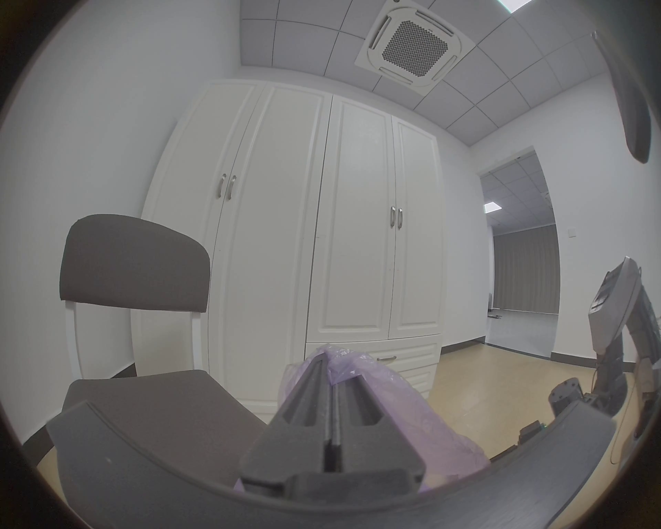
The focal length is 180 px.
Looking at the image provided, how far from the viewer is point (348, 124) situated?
2.687 feet

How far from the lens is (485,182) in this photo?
2760 mm

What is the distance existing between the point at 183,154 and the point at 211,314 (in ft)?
2.414

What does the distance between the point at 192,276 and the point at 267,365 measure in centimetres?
47.3

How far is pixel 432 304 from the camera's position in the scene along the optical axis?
0.895m

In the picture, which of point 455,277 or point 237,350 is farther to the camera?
point 455,277

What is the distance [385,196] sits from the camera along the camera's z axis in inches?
33.36

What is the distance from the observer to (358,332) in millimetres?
763

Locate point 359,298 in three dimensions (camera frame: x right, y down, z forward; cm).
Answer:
(12.8, 14.5, 77.8)

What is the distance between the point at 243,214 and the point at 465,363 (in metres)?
2.123

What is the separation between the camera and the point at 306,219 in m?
0.731

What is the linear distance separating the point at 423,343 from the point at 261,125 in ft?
4.582

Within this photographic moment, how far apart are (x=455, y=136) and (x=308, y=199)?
2.856 m

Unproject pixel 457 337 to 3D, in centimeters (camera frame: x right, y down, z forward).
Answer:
(145.2, 82.5, 168.1)

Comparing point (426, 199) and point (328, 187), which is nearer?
point (328, 187)

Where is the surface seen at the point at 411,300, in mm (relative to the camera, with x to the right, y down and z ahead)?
(413, 178, 856)

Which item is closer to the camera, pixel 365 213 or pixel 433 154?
pixel 365 213

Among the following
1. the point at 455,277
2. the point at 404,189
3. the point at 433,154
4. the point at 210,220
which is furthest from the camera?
the point at 455,277

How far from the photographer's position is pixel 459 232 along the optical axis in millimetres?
1761

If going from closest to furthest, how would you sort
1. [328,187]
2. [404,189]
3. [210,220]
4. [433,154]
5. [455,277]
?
[210,220], [328,187], [404,189], [433,154], [455,277]

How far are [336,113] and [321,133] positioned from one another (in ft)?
0.652

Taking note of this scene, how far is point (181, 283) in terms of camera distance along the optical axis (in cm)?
36.6

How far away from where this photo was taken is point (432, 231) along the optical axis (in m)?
0.923
